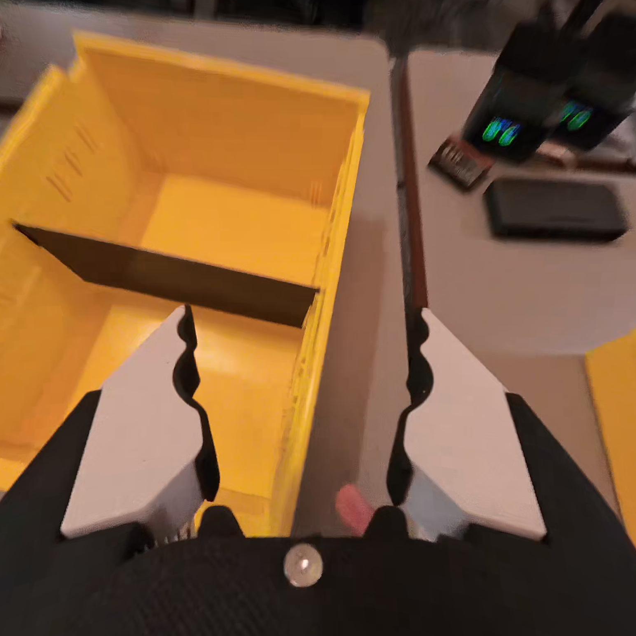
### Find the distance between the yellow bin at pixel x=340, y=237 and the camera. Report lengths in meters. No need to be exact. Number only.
0.20

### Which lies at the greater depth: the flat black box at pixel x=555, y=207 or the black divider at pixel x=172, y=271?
flat black box

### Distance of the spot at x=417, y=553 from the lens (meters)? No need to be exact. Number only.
0.05

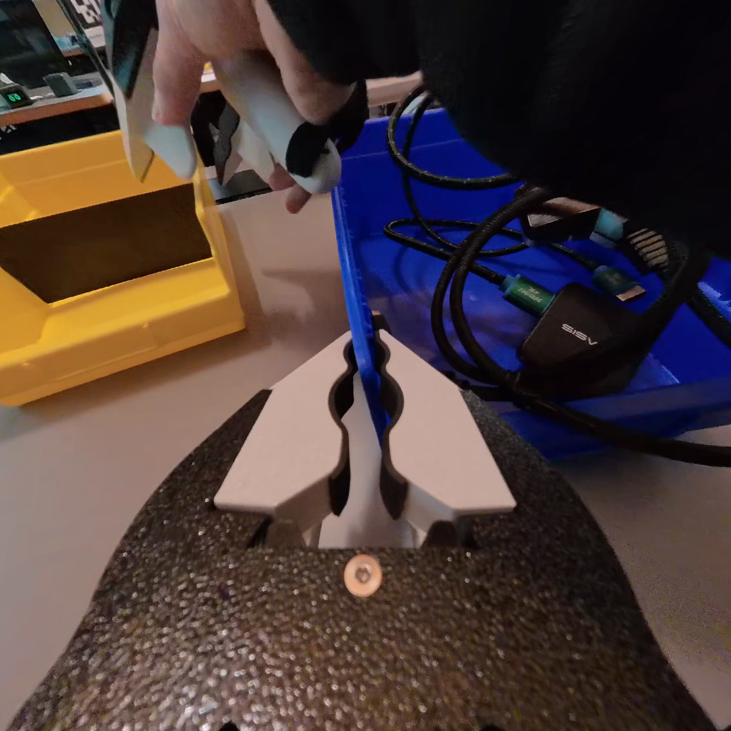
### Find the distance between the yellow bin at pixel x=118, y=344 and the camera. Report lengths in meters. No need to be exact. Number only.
0.22

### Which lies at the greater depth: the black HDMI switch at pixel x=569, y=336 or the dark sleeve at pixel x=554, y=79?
black HDMI switch

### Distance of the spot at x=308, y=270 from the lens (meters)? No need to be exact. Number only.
0.32

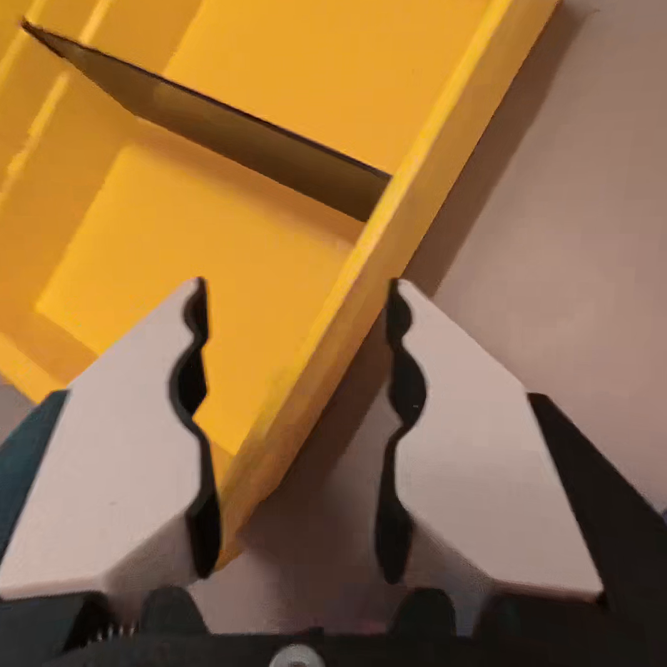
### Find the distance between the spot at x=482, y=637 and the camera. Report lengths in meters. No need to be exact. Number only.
0.07

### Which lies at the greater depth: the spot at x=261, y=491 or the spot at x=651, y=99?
spot at x=651, y=99

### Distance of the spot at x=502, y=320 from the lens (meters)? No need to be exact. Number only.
0.22

